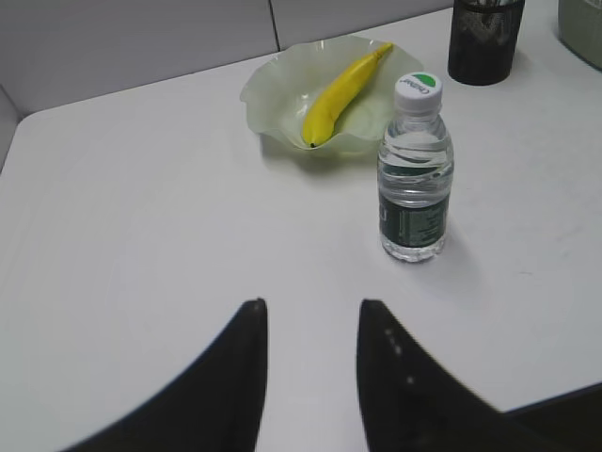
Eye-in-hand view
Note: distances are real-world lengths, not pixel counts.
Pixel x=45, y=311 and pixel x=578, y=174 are 0.53 metres apart.
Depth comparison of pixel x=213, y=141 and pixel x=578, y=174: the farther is pixel x=213, y=141.
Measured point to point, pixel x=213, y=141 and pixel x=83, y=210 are 0.17 metres apart.
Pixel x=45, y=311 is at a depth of 0.44 metres.
